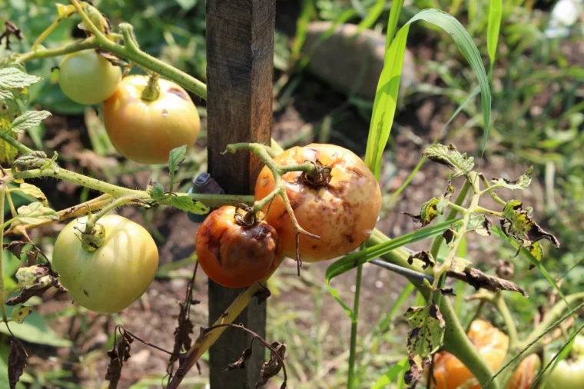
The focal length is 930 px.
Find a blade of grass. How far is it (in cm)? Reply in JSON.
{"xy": [394, 78], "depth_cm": 58.9}
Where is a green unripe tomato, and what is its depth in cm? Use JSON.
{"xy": [106, 264], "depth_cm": 54.6}
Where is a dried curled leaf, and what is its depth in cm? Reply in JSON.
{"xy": [485, 280], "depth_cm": 56.8}
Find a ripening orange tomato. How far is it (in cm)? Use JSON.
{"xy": [323, 202], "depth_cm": 54.1}
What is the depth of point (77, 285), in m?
0.548
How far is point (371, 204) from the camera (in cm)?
55.5
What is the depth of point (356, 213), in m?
0.548
